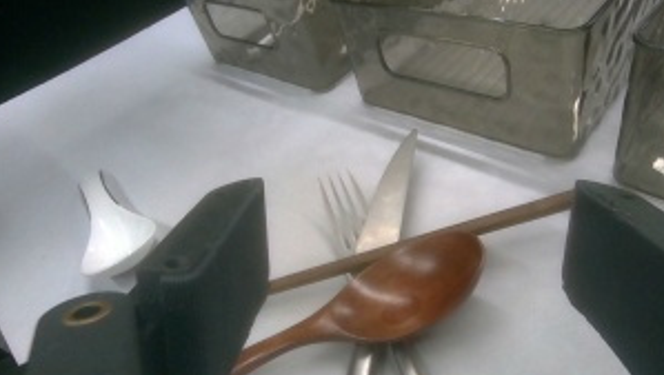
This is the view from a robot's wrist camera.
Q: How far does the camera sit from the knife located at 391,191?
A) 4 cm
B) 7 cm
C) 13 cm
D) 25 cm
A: D
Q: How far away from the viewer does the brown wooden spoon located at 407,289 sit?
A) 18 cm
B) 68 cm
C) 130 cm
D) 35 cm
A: A
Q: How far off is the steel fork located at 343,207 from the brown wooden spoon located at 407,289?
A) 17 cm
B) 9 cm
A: B
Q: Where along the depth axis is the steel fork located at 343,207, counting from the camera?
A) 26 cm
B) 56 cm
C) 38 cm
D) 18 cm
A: A
